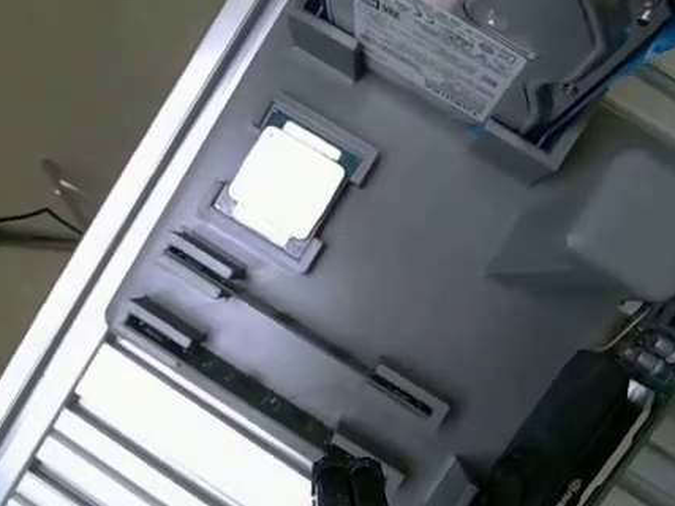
**Question:** Judging by depth from the camera, is the hard drive farther or closer than the square silver processor chip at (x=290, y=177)?
[a] closer [b] farther
**Answer:** [a]

**Question:** Direction check: does moving the square silver processor chip to the hard drive mean going left or right in the image?
[a] right [b] left
**Answer:** [a]

**Question:** Direction in the image for moving the square silver processor chip to the hard drive? Select up or down.
[a] down [b] up
**Answer:** [b]

**Question:** Can you confirm whether the square silver processor chip is narrower than 0.97 inches?
[a] No [b] Yes
**Answer:** [a]

